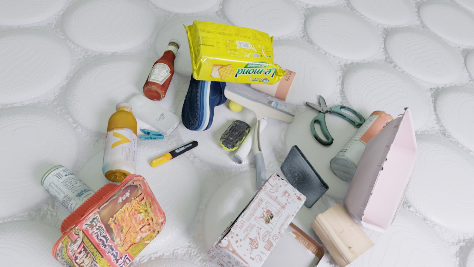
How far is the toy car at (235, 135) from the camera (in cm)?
83.3
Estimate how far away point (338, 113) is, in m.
0.903
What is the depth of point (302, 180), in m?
0.747
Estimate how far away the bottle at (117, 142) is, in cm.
75.8
